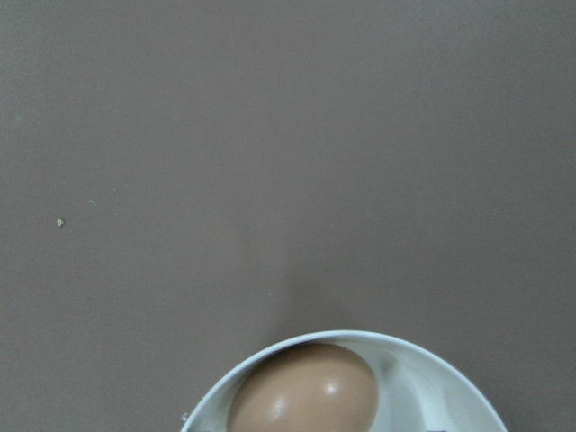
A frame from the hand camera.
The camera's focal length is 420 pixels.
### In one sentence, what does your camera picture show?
It shows a brown egg in a partly visible white bowl on a mostly bare grey-brown surface.

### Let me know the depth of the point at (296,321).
19 centimetres

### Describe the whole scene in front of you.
A brown egg sits inside a white bowl that is cut off by the bottom edge of the view. The rest of the view is a plain grey-brown surface with a few tiny crumbs or specks on it.

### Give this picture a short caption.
Brown egg in a white bowl

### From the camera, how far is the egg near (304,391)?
15 centimetres

